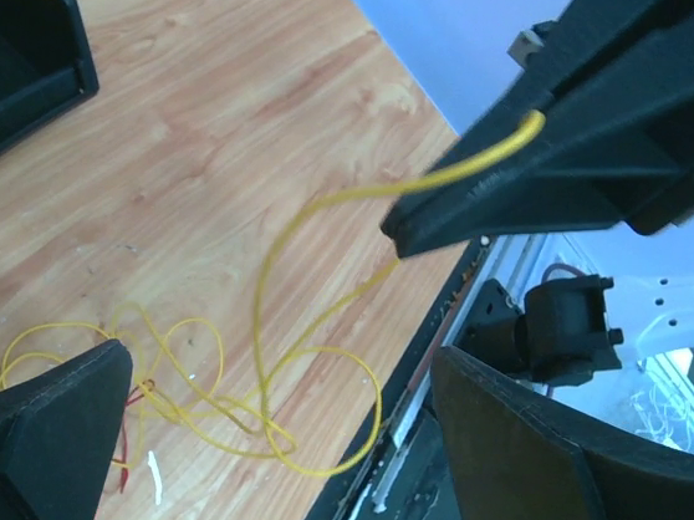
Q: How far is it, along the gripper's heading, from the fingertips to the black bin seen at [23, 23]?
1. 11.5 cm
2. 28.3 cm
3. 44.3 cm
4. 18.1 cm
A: 2. 28.3 cm
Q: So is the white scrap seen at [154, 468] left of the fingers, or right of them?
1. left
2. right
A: 1. left
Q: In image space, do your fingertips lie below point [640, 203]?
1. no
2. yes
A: 2. yes
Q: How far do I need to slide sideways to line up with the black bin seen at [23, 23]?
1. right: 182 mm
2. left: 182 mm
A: 2. left: 182 mm
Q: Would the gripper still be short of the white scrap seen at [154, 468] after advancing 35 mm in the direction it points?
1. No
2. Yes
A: 2. Yes
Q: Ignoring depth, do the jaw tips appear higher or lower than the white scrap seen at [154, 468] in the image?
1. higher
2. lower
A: 1. higher
